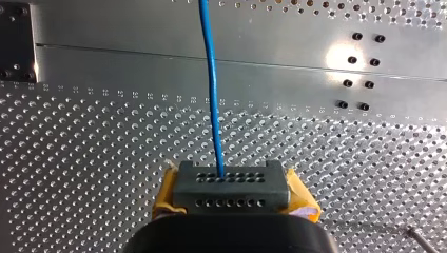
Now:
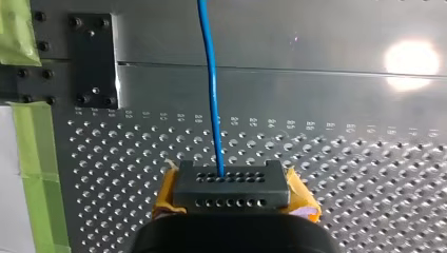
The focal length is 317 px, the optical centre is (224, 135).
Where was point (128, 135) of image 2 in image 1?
[45, 105]
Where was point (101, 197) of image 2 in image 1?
[23, 159]
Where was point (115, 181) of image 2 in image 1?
[35, 145]
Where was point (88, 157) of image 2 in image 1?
[10, 124]
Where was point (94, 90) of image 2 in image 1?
[15, 66]
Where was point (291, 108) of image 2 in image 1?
[179, 86]
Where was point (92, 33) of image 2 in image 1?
[12, 18]
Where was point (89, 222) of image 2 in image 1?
[12, 181]
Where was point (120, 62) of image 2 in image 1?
[38, 44]
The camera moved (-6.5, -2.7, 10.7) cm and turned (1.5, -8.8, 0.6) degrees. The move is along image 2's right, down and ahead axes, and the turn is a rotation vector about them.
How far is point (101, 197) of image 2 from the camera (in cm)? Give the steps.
In image 1: (23, 159)
Lens distortion: small
Without the rotation = (23, 159) rotated by (-1.5, 8.8, -0.6) degrees = (86, 167)
Shift in y = 167 - 197 = -30 px
Pixels from centre = 167 - 135 = 32 px
Depth = (focal length * move down - pixels from centre * move ahead) / shift = (317 * (-2.7) - 32 * 10.7) / (-30) = (-855.9 - 342.4) / (-30) = -1198.3 / (-30) = 39.9 cm
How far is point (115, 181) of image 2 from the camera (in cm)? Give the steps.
In image 1: (35, 145)
Lens distortion: small
Without the rotation = (35, 145) rotated by (-1.5, 8.8, -0.6) degrees = (96, 154)
Shift in y = 154 - 181 = -27 px
Pixels from centre = 154 - 135 = 19 px
Depth = (focal length * move down - pixels from centre * move ahead) / shift = (317 * (-2.7) - 19 * 10.7) / (-27) = (-855.9 - 203.3) / (-27) = -1059.2 / (-27) = 39.2 cm
